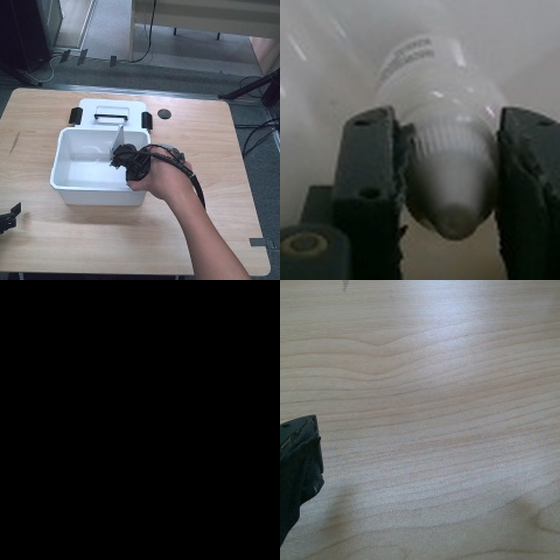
Q1. What is the range offset of pixel [485, 35] behind the small white bottle at [440, 113]? Round it. Use a full sentence.
A1. Seen from the camera, pixel [485, 35] lies further off than the small white bottle at [440, 113] by about 8 centimetres.

Q2. How much distance separates the camera from pixel [529, 58]? Round it. Use a full sentence.
A2. The camera sees pixel [529, 58] at a depth of 19 centimetres.

Q3. Compute the depth of pixel [312, 147] in camera coordinates. Round it. Use a full sentence.
A3. Pixel [312, 147] has a depth from the camera of 20 centimetres.

Q4. Which one is deeper in the image, pixel [320, 27] or pixel [323, 239]? Use a full sentence.
A4. Ranking pixel [323, 239] and pixel [320, 27] by depth, the farther comes out as pixel [320, 27].

Q5. If I'm looking through this camera, how far away is pixel [490, 142]? Round it. Use a full sentence.
A5. The camera sees pixel [490, 142] at a depth of 10 centimetres.

Q6. Give the 3D distance separating the small white bottle at [440, 113] and pixel [485, 35]. Round it. Use a full sentence.
A6. The small white bottle at [440, 113] and pixel [485, 35] are 8 centimetres apart.

